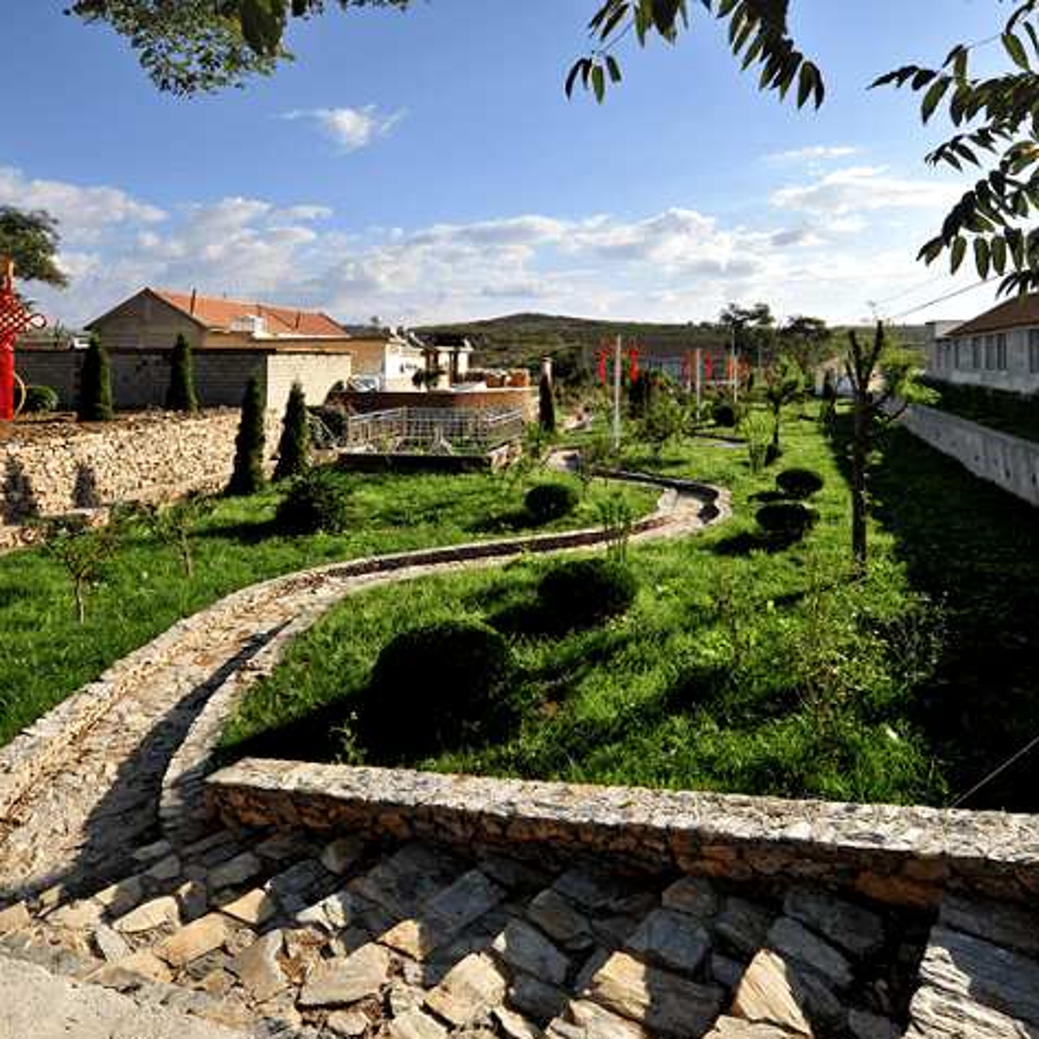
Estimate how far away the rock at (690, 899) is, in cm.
426.6
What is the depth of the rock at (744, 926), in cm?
408.2
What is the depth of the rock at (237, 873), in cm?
517.2
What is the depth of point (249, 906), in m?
4.691
